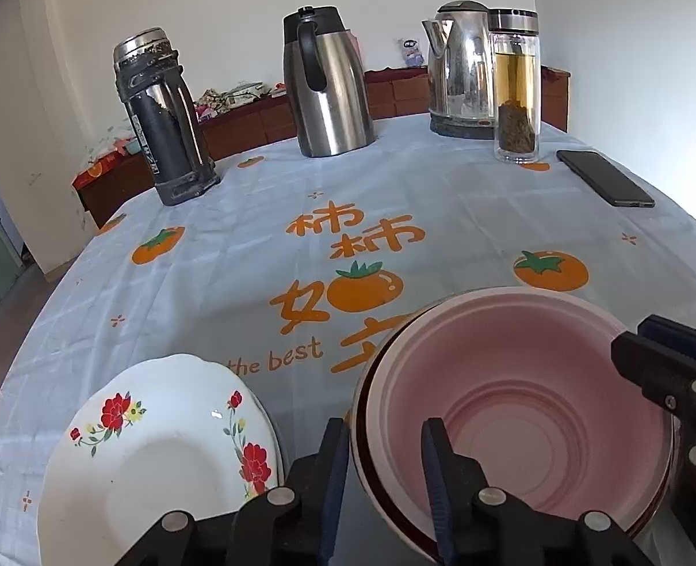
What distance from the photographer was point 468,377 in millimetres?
147

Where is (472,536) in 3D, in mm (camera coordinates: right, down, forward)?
(26, 53, 58)

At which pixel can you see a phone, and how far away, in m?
(605, 178), 0.351 m

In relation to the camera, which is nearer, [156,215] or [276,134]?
[156,215]

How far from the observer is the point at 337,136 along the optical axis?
544 millimetres

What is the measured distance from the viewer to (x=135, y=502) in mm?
150

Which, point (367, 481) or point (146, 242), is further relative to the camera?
point (146, 242)

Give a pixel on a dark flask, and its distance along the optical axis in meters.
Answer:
[161,125], 0.496 meters

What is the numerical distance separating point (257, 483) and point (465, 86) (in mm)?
599

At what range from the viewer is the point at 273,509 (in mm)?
65

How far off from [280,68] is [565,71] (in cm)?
194.4

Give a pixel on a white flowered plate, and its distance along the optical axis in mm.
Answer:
(160, 459), 170 mm

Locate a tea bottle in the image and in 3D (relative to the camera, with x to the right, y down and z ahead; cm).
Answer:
(516, 87), at (20.3, -26.0, 36.7)

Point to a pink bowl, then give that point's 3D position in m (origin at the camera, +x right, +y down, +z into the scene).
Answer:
[516, 412], at (0.075, 0.057, 0.138)

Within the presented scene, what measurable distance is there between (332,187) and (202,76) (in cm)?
246.8

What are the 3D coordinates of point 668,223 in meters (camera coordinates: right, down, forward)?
(0.350, -0.086, 0.270)

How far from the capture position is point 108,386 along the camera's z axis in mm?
192

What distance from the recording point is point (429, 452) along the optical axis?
0.095 meters

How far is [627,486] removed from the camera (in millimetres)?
80

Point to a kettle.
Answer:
[458,71]

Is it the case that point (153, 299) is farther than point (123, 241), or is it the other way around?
point (123, 241)

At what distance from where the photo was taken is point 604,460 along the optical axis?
0.101m

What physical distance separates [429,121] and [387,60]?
6.448 ft
